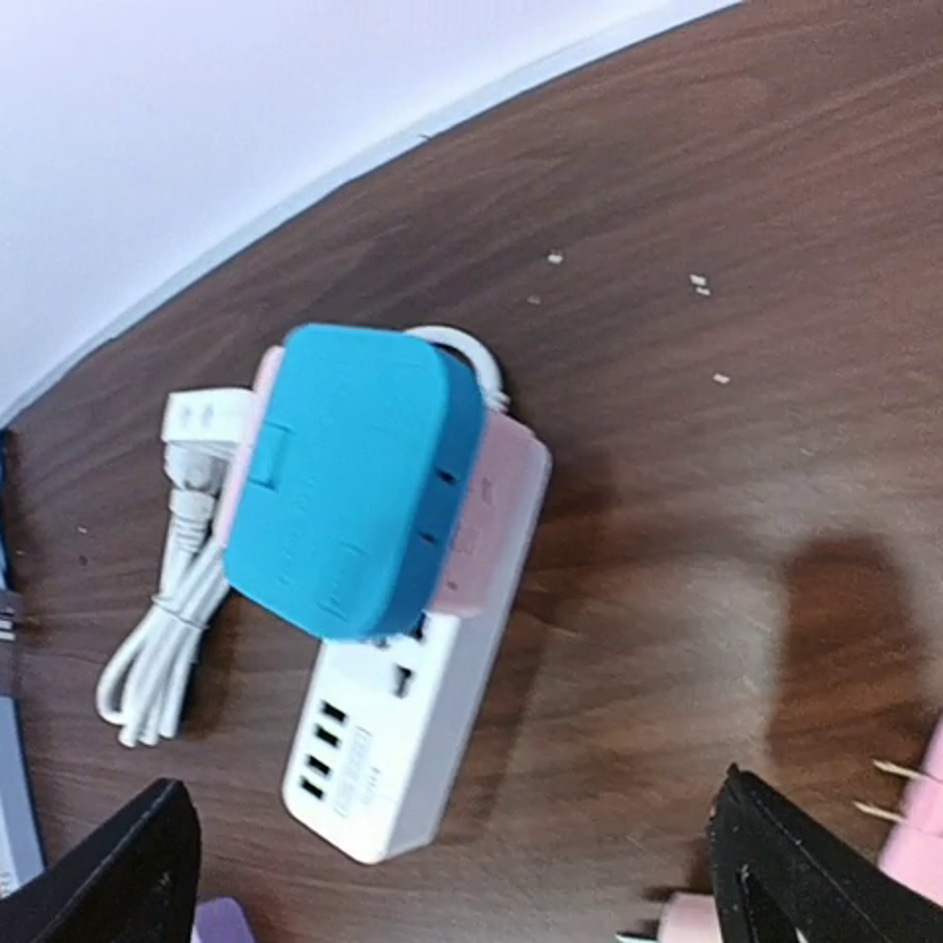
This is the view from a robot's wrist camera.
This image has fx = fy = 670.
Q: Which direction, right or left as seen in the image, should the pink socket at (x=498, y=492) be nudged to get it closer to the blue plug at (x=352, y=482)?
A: left
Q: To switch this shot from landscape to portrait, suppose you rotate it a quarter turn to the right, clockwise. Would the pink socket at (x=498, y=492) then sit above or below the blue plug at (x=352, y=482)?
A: below
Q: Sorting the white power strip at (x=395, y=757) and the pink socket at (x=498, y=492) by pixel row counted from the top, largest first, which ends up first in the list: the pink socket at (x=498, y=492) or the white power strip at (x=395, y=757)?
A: the white power strip
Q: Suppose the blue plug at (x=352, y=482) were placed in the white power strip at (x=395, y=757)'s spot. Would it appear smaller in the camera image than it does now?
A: yes
